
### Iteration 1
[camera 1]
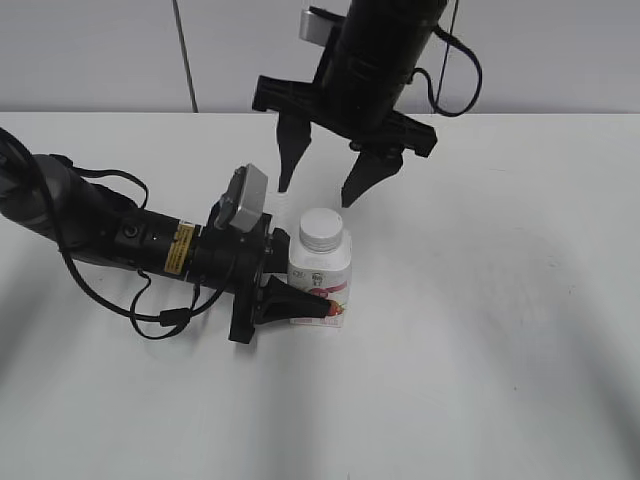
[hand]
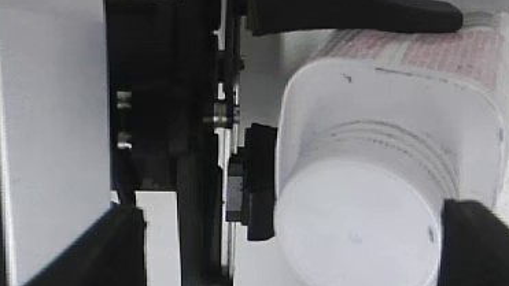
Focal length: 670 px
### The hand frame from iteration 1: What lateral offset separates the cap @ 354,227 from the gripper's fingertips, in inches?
right: 0.5


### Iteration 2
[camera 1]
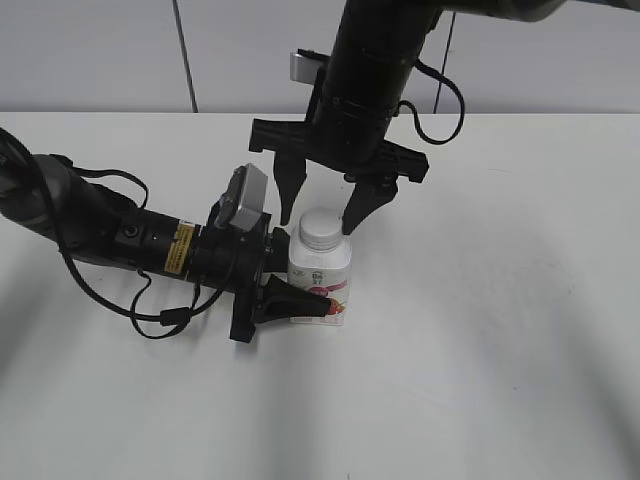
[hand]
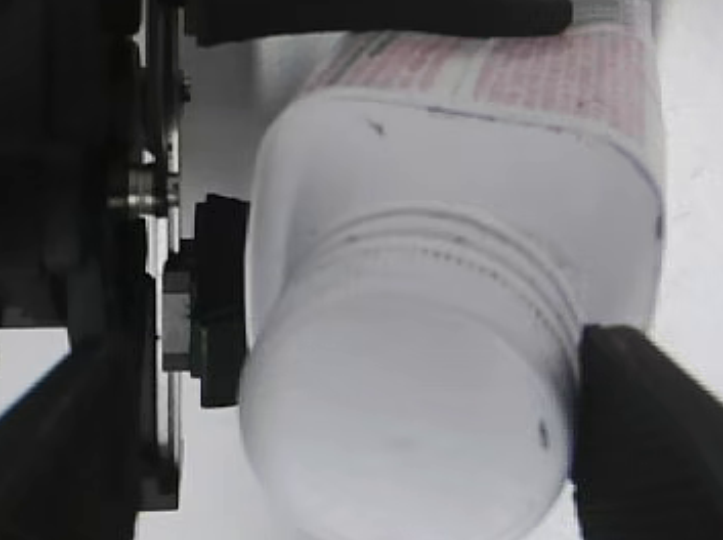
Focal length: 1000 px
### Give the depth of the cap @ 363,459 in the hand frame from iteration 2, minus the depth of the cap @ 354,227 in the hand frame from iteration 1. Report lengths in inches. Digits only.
-1.2

